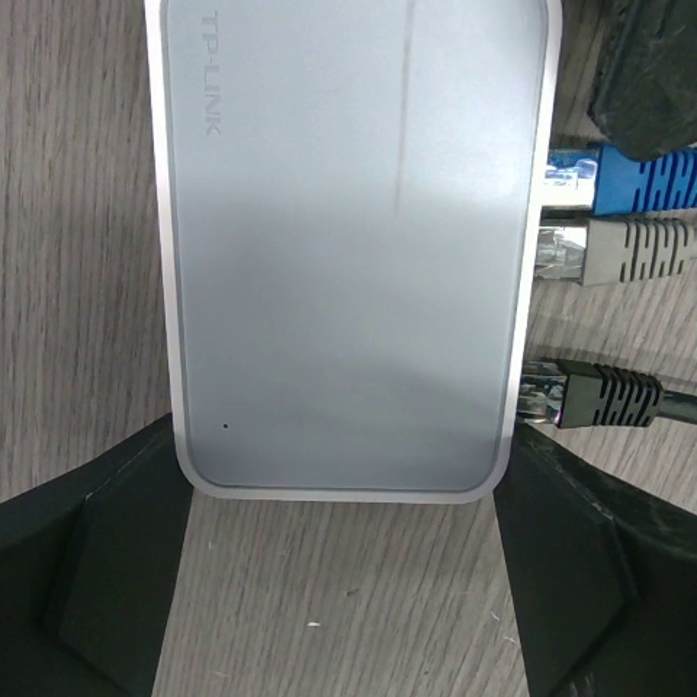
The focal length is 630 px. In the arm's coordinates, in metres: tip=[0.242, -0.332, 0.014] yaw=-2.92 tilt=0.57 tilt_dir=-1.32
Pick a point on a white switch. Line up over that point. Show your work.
White switch: at (344, 247)
Going straight down, the gripper lands at: (338, 426)
Gap right in the image ≈ 0.002 m
Gap up in the image ≈ 0.046 m
Image right, in the arm's axes = (cos(yaw), sin(yaw)) = (cos(-2.92), sin(-2.92)) = (-0.976, -0.220)
Image up, in the arm's axes = (-sin(yaw), cos(yaw)) = (0.220, -0.976)
Move = gap right × image right + gap up × image up = 0.002 × (-0.976, -0.220) + 0.046 × (0.220, -0.976) = (0.008, -0.045) m
Target = tip + move = (0.242, -0.332) + (0.008, -0.045) = (0.250, -0.377) m
Length of the move = √(0.008² + (-0.045)²) = 0.046 m
Lined up already (within 0.02 m)? 0.046 ≥ 0.02, so no
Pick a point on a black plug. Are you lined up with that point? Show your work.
Black plug: at (601, 395)
Going straight down, the gripper lands at: (338, 426)
Gap right in the image ≈ 0.057 m
Gap up in the image ≈ 0.013 m
Image right, in the arm's axes = (cos(yaw), sin(yaw)) = (cos(-2.92), sin(-2.92)) = (-0.976, -0.220)
Image up, in the arm's axes = (-sin(yaw), cos(yaw)) = (0.220, -0.976)
Move = gap right × image right + gap up × image up = 0.057 × (-0.976, -0.220) + 0.013 × (0.220, -0.976) = (-0.053, -0.025) m
Target = tip + move = (0.242, -0.332) + (-0.053, -0.025) = (0.189, -0.357) m
Length of the move = √((-0.053)² + (-0.025)²) = 0.059 m
Lined up (within 0.02 m)? 0.059 ≥ 0.02, so no
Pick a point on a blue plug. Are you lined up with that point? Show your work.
Blue plug: at (643, 183)
Going straight down, the gripper lands at: (338, 426)
Gap right in the image ≈ 0.059 m
Gap up in the image ≈ 0.057 m
Image right, in the arm's axes = (cos(yaw), sin(yaw)) = (cos(-2.92), sin(-2.92)) = (-0.976, -0.220)
Image up, in the arm's axes = (-sin(yaw), cos(yaw)) = (0.220, -0.976)
Move = gap right × image right + gap up × image up = 0.059 × (-0.976, -0.220) + 0.057 × (0.220, -0.976) = (-0.045, -0.069) m
Target = tip + move = (0.242, -0.332) + (-0.045, -0.069) = (0.197, -0.401) m
Length of the move = √((-0.045)² + (-0.069)²) = 0.082 m
Lined up (within 0.02 m)? 0.082 ≥ 0.02, so no
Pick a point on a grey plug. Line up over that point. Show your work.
Grey plug: at (635, 251)
Going straight down, the gripper lands at: (338, 426)
Gap right in the image ≈ 0.060 m
Gap up in the image ≈ 0.044 m
Image right, in the arm's axes = (cos(yaw), sin(yaw)) = (cos(-2.92), sin(-2.92)) = (-0.976, -0.220)
Image up, in the arm's axes = (-sin(yaw), cos(yaw)) = (0.220, -0.976)
Move = gap right × image right + gap up × image up = 0.060 × (-0.976, -0.220) + 0.044 × (0.220, -0.976) = (-0.049, -0.056) m
Target = tip + move = (0.242, -0.332) + (-0.049, -0.056) = (0.193, -0.388) m
Length of the move = √((-0.049)² + (-0.056)²) = 0.074 m
Lined up already (within 0.02 m)? 0.074 ≥ 0.02, so no
